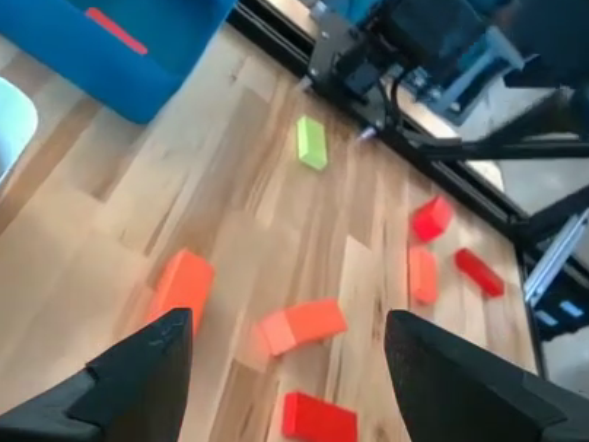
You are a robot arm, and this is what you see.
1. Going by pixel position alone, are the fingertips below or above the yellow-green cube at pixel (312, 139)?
Below
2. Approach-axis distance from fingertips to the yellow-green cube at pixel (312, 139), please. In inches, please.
17.5 inches
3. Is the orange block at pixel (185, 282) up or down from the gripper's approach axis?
Down
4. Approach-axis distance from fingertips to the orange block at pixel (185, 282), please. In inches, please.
7.9 inches
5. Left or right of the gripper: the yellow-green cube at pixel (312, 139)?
Right
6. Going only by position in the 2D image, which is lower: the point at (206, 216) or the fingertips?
The fingertips
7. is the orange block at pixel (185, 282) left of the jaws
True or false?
True
